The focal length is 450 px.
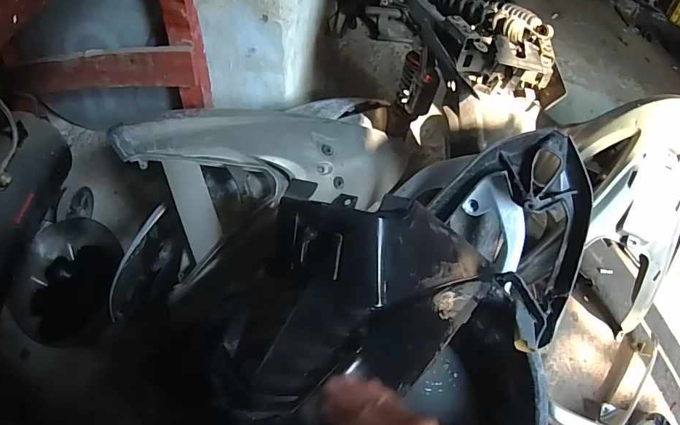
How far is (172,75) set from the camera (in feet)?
2.630

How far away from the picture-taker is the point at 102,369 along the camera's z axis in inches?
26.35

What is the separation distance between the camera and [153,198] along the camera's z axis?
914mm

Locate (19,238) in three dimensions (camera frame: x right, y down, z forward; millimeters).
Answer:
(-578, 16, 665)

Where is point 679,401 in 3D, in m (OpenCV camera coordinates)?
(0.844, 0.390, 0.781)

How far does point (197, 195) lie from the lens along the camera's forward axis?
645 mm

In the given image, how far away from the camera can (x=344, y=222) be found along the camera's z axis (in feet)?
1.485

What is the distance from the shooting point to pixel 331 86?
117.0 cm

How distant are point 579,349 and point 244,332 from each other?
0.758 m

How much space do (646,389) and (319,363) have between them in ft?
2.783

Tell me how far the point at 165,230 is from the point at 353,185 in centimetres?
33.9

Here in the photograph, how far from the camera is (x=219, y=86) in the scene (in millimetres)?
919

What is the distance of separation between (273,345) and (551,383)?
0.654 meters

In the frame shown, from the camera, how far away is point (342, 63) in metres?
1.259

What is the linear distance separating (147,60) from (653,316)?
49.23 inches

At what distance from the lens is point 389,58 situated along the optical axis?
1252mm

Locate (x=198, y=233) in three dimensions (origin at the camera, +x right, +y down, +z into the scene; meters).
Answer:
(-0.208, 0.026, 0.641)
